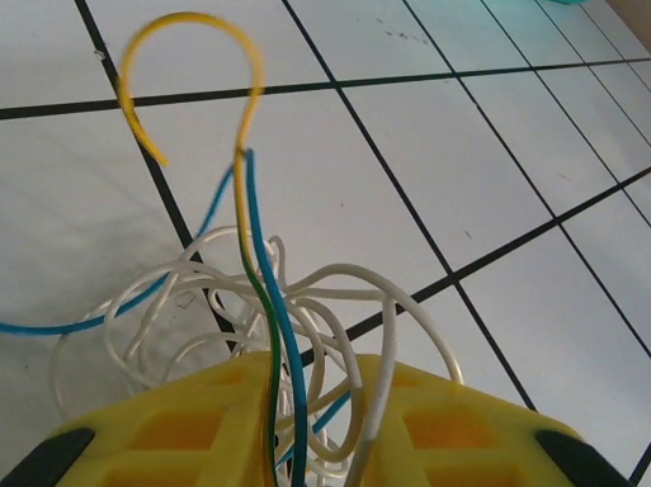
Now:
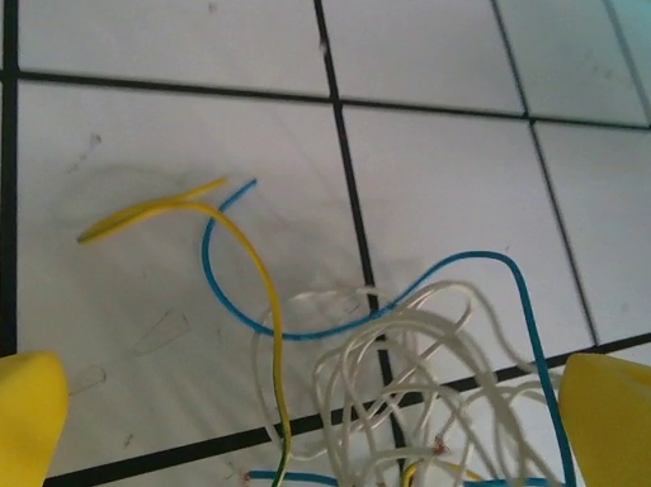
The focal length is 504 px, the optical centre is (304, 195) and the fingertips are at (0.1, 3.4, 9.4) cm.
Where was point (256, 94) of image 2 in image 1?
[28, 111]
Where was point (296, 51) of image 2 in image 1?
[68, 62]
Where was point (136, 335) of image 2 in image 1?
out of view
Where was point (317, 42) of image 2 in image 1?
[92, 50]
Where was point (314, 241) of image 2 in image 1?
[122, 247]
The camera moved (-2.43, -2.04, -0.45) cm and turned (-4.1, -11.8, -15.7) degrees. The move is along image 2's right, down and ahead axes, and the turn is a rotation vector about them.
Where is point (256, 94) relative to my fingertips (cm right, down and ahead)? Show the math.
Same point in image 1: (28, 111)
Lens distortion: small
Corrected for the turn = (28, 111) rotated by (4.1, 11.8, 15.7) degrees = (181, 28)
Parallax in x = 181 - 256 = -75 px
Pixels from centre = 181 - 304 = -123 px
Depth = (focal length * move right - pixels from centre * move ahead) / parallax = (504 * (-2.43) - (-123) * (-0.45)) / (-75) = (-1224.72 - 55.35) / (-75) = -1280.07 / (-75) = 17.1 cm
Right of the camera = (x - centre x) * depth / focal length = (256 - 304) * 17.1 / 504 = -1.6 cm
Down from the camera = (y - centre y) * depth / focal length = (94 - 195) * 17.1 / 504 = -3.4 cm
Offset = (right, down, depth) - fingertips = (-1.6, -3.4, 17.1) - (0.1, 3.4, 9.4) = (-1.7, -6.8, 7.7) cm
Would closing now pinch that exact spot? no
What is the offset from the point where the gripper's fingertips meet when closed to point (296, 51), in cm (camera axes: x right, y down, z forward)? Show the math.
Same point in image 1: (68, 62)
Lens distortion: small
Corrected for the turn = (68, 62) rotated by (4.1, 11.8, 15.7) degrees = (226, -11)
Parallax in x = 226 - 296 = -70 px
Pixels from centre = 226 - 304 = -78 px
Depth = (focal length * move right - pixels from centre * move ahead) / parallax = (504 * (-2.43) - (-78) * (-0.45)) / (-70) = (-1224.72 - 35.1) / (-70) = -1259.82 / (-70) = 18.0 cm
Right of the camera = (x - centre x) * depth / focal length = (296 - 304) * 18.0 / 504 = -0.3 cm
Down from the camera = (y - centre y) * depth / focal length = (51 - 195) * 18.0 / 504 = -5.1 cm
Offset = (right, down, depth) - fingertips = (-0.3, -5.1, 18.0) - (0.1, 3.4, 9.4) = (-0.4, -8.5, 8.6) cm
Would closing now pinch that exact spot? no
